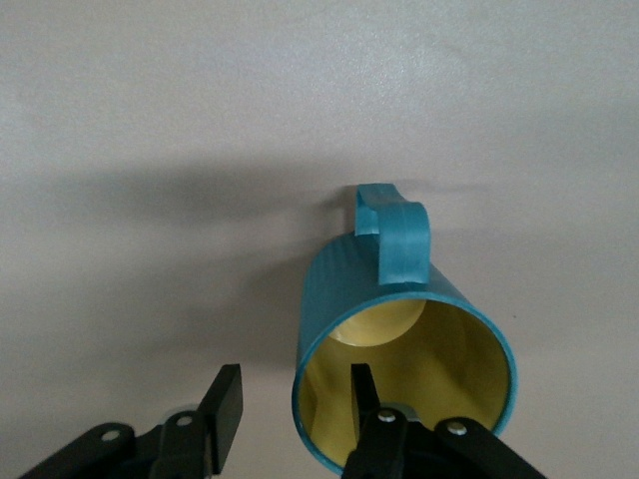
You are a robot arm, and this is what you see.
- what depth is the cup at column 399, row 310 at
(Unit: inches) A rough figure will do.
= 9
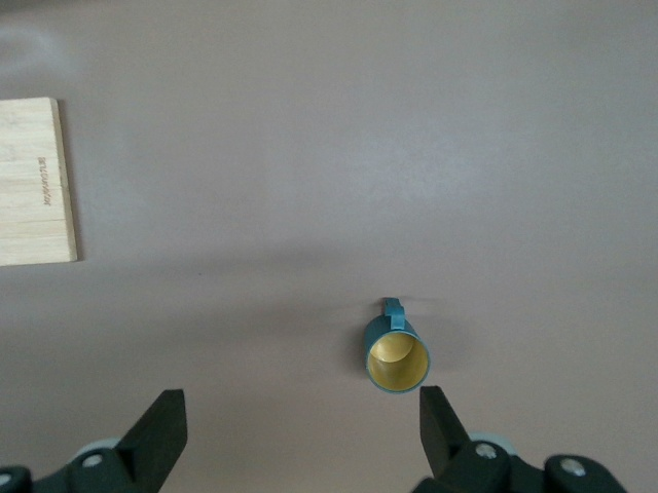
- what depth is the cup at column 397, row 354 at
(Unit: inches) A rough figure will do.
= 23
